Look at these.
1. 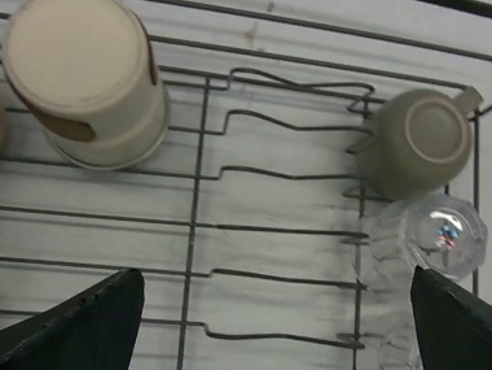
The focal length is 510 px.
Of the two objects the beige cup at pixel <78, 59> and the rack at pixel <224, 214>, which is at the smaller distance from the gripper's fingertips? the beige cup
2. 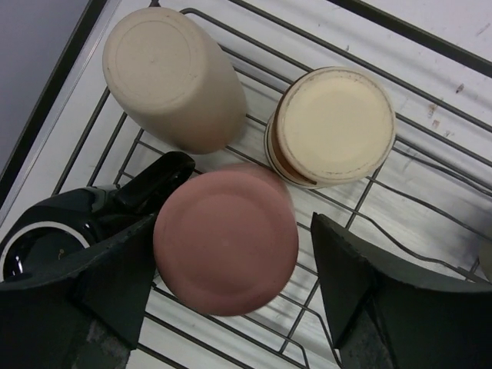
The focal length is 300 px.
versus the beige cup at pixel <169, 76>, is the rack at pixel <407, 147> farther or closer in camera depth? farther
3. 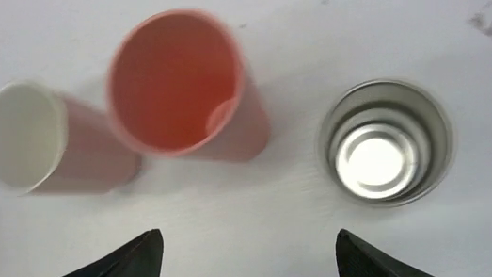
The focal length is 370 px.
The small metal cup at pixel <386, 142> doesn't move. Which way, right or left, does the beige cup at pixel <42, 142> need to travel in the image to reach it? right
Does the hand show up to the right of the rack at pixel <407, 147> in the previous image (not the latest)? no
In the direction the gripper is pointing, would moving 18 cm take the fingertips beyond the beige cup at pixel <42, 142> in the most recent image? yes
